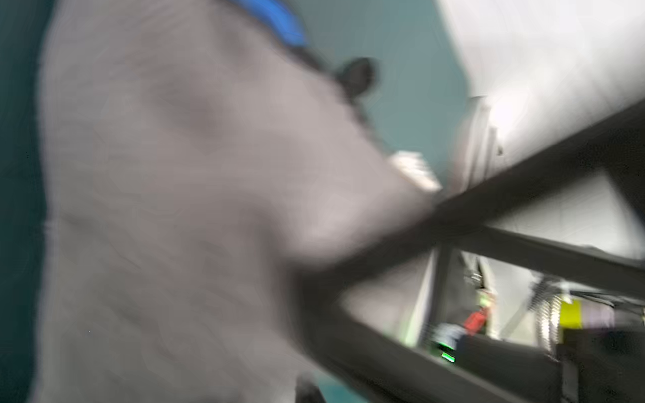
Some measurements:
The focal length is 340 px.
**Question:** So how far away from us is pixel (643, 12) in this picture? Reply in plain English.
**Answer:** The camera's distance to pixel (643, 12) comes out to 34.2 cm.

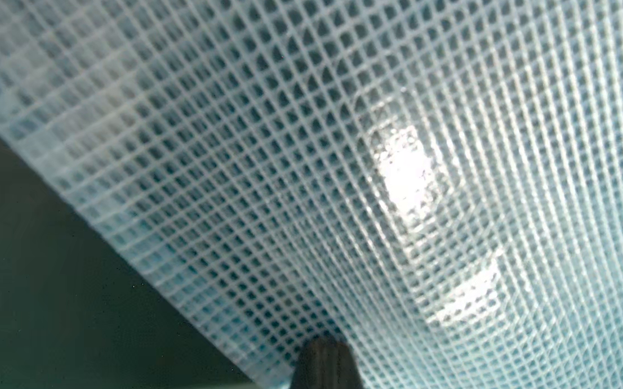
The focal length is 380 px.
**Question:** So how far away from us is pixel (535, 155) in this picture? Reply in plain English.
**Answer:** The camera's distance to pixel (535, 155) comes out to 7.5 cm.

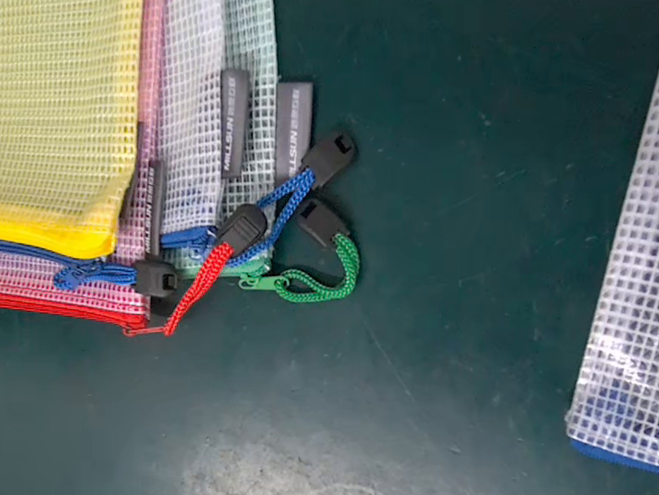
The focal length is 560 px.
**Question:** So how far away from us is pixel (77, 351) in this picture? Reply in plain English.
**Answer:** The camera's distance to pixel (77, 351) comes out to 24.6 cm.

